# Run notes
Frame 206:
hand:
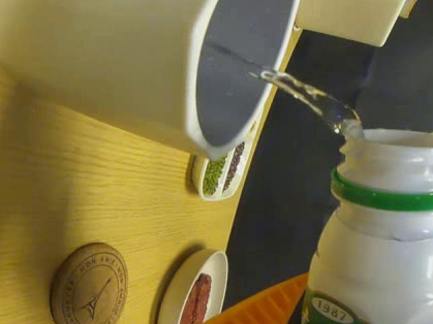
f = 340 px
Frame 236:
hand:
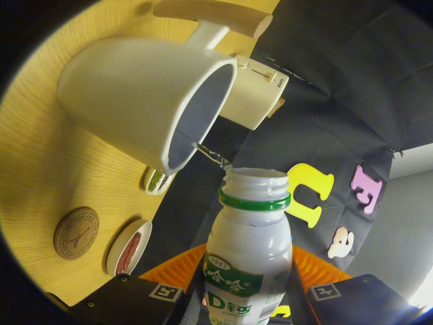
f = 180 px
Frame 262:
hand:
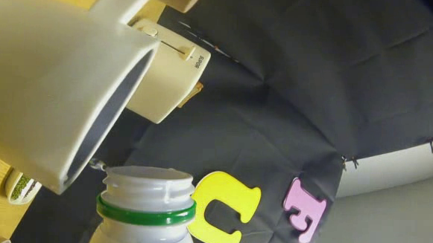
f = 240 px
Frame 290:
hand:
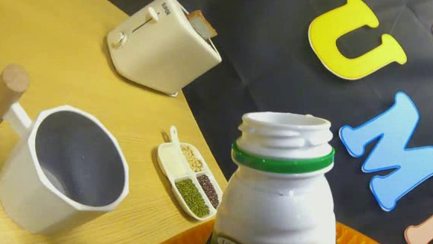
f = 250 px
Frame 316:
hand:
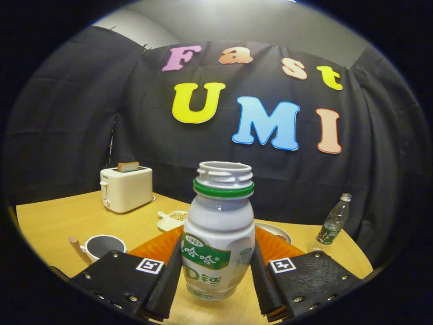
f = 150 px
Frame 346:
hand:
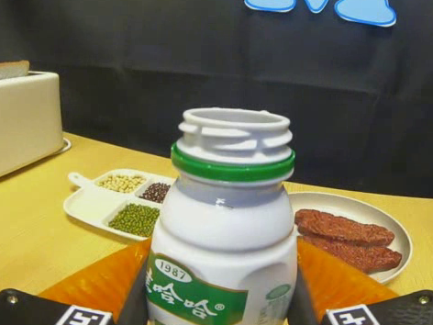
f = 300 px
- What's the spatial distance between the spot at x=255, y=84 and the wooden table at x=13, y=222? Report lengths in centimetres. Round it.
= 53
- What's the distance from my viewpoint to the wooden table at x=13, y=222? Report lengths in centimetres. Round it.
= 30
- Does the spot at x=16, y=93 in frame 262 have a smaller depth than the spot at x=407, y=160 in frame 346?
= Yes
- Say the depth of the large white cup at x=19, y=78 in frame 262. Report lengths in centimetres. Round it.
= 6
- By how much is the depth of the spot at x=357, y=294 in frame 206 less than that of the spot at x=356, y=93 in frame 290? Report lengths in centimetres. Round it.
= 60
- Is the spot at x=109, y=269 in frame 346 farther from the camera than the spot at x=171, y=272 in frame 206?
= No
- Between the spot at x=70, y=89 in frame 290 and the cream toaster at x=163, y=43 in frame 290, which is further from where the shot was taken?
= cream toaster at x=163, y=43 in frame 290
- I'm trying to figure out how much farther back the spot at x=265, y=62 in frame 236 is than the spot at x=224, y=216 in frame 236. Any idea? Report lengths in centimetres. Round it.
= 77
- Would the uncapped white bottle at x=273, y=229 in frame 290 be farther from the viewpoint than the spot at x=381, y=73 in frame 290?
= No
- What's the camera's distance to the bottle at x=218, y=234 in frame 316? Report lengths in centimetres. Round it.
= 8
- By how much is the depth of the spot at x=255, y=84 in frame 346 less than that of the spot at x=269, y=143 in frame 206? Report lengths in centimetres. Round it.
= 12
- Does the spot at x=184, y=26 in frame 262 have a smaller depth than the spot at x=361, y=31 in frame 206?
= No
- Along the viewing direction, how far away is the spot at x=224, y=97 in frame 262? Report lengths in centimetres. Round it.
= 101
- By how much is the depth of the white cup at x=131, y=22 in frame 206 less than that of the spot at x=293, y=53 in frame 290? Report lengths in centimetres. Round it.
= 68
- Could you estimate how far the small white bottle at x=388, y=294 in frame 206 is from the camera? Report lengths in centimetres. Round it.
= 8
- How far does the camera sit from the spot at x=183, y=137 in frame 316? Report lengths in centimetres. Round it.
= 80
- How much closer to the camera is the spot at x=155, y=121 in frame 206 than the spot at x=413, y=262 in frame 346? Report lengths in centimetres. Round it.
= 20
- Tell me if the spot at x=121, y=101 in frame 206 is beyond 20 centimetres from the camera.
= No
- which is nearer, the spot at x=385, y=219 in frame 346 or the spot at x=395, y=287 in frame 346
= spot at x=395, y=287 in frame 346
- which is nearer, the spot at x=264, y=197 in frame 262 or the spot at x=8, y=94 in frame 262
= spot at x=8, y=94 in frame 262
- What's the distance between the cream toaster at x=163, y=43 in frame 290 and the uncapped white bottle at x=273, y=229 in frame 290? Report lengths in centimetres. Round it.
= 42
